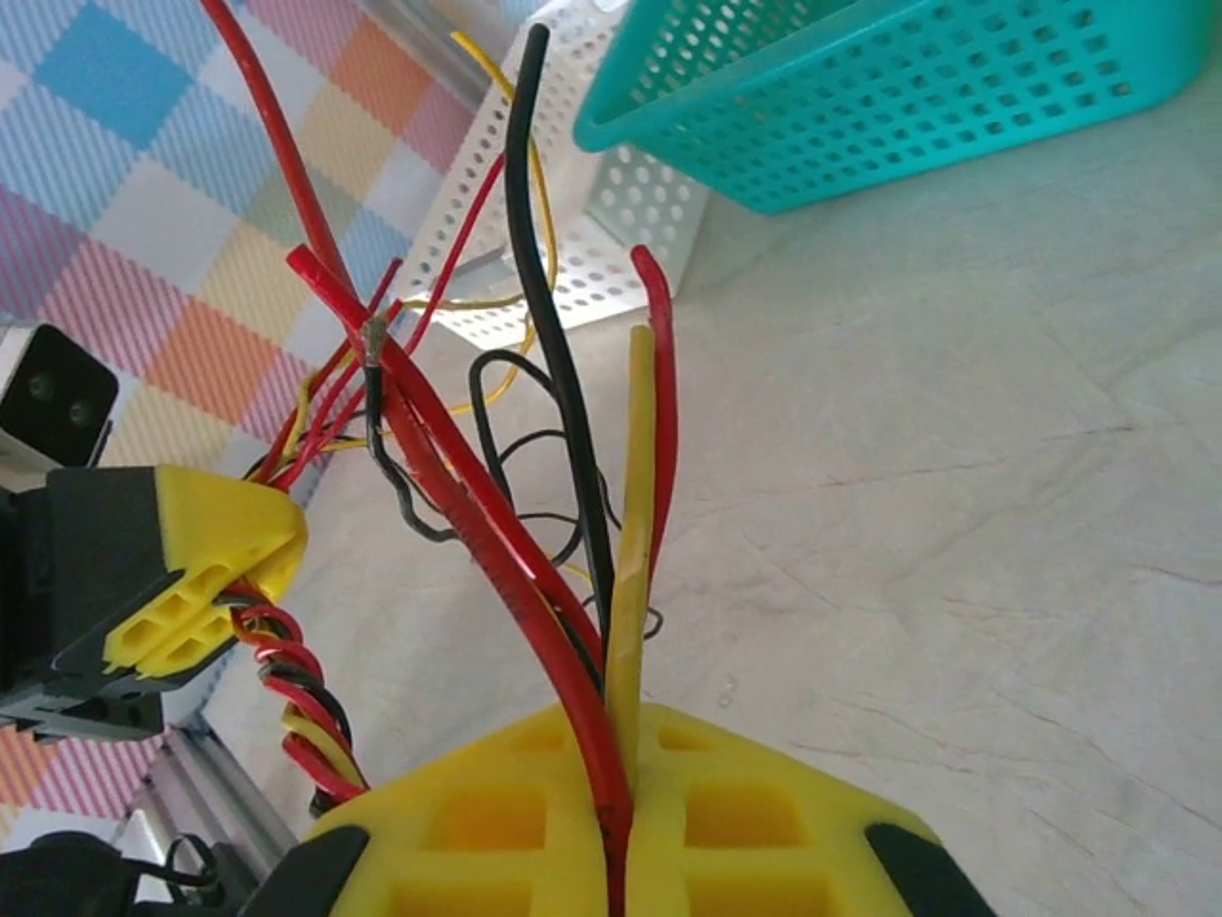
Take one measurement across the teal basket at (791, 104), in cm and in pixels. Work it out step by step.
Real size ≈ 23.0 cm
Edges: (583, 106), (1148, 106)
Size in the image = 1148 - 583 = 565 px
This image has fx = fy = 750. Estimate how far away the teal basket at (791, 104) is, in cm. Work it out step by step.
Distance from the camera = focal length * real size / size in the image = 750 * 23.0 / 565 = 30.5 cm
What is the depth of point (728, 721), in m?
0.28
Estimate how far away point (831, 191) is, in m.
0.36
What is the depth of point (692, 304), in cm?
41.1
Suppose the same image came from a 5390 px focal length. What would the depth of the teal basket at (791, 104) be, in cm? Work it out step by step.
Distance from the camera = focal length * real size / size in the image = 5390 * 23.0 / 565 = 219.4 cm
